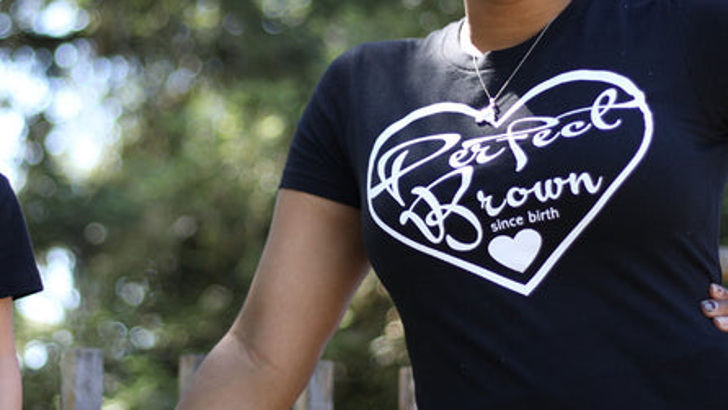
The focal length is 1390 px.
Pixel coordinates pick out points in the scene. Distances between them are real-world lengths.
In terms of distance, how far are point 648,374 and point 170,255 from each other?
5759mm

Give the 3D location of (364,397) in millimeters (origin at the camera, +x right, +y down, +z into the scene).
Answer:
(-1, 843, 6188)

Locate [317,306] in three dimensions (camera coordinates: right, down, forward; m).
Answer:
(-0.07, 0.15, 2.06)

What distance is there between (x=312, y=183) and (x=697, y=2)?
1.92 ft

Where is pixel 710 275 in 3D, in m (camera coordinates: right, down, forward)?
(0.42, 0.08, 1.76)

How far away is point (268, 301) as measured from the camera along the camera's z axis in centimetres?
206

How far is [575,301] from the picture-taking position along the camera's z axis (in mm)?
1694

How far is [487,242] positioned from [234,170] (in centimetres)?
538

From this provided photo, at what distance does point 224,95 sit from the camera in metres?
7.16

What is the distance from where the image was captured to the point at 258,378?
2.06 meters

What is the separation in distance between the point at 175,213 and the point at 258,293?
5020 mm

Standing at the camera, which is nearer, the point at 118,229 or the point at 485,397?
the point at 485,397

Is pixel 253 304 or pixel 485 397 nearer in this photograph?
pixel 485 397

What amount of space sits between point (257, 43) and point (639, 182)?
505 cm

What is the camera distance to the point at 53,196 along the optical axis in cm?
660

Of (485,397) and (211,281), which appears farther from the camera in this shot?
(211,281)

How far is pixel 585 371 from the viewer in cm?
166

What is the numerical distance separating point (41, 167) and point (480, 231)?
5279 mm

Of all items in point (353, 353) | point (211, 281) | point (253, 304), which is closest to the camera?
point (253, 304)

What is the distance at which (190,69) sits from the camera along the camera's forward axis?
23.9 ft

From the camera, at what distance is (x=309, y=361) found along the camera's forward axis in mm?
2075

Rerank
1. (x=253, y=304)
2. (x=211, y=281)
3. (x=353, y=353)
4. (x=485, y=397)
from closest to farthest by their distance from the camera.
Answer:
(x=485, y=397) → (x=253, y=304) → (x=353, y=353) → (x=211, y=281)

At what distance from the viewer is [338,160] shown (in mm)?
1998
